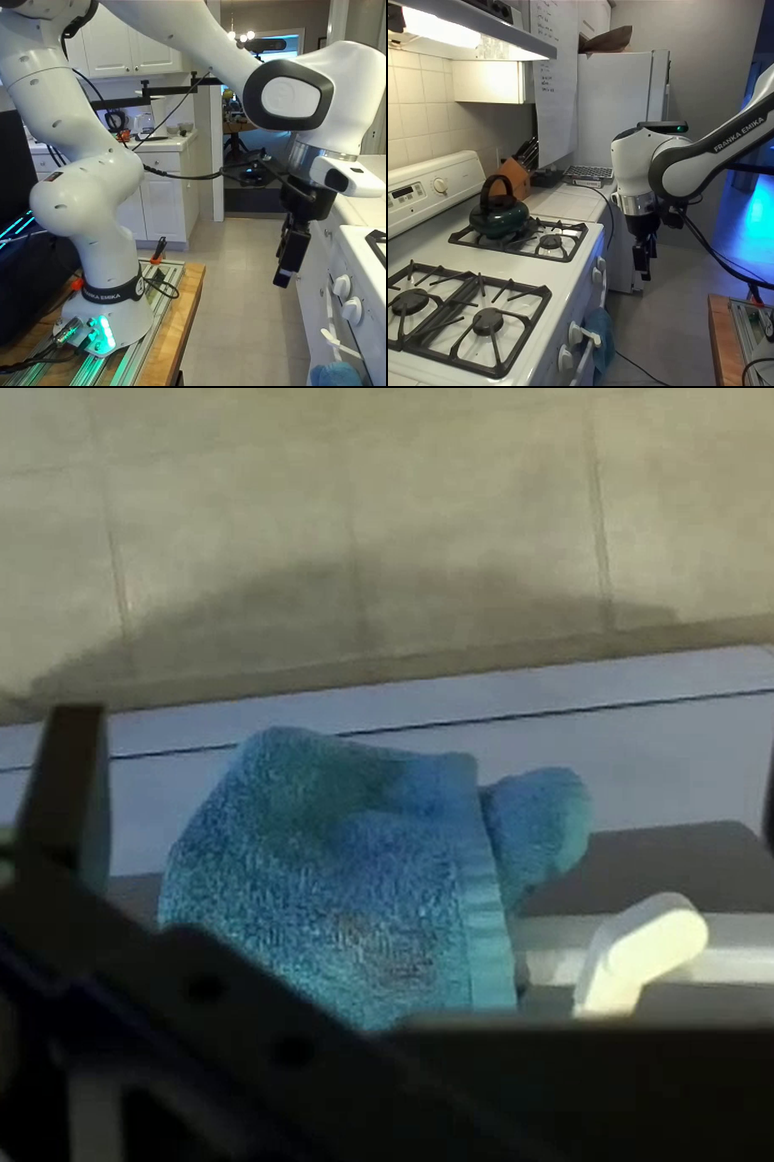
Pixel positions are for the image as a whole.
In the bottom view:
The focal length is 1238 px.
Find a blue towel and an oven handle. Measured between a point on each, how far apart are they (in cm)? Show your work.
Blue towel: pixel (330, 890), depth ≈ 41.7 cm
Oven handle: pixel (747, 952), depth ≈ 40.4 cm
Difference in the image plane ≈ 13.6 cm
Depth difference = 41.7 − 40.4 = 1.3 cm
Distance = √(difference in the image plane² + depth difference²) = √(13.6² + 1.3²) = 13.7 cm
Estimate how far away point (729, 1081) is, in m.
0.090
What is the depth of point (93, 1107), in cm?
9.7
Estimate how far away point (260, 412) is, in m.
1.145
